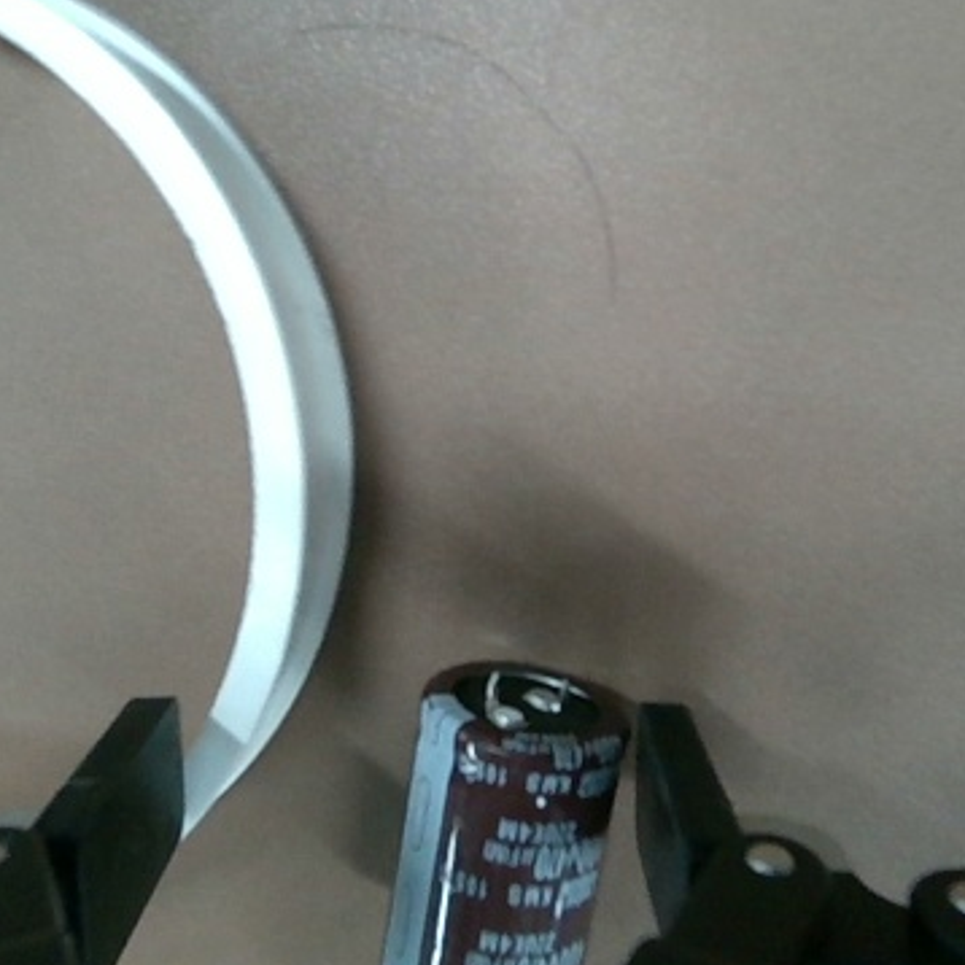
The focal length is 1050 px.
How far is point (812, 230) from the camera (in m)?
0.151
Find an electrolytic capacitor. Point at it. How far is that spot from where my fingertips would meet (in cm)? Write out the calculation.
Where the fingertips would meet: pixel (406, 781), depth ~ 16.4 cm
Electrolytic capacitor: pixel (508, 847), depth ~ 13.7 cm
Ahead = object depth - fingertip depth = 13.7 - 16.4 = -2.7 cm
Right of the fingertips ~ 1.5 cm
Down from the fingertips ~ -0.1 cm
Distance = sqrt(ahead**2 + right**2 + down**2) = sqrt((-2.7)**2 + 1.5**2 + (-0.1)**2) = 3.1 cm
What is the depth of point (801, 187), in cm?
15.0
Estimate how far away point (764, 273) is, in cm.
15.3
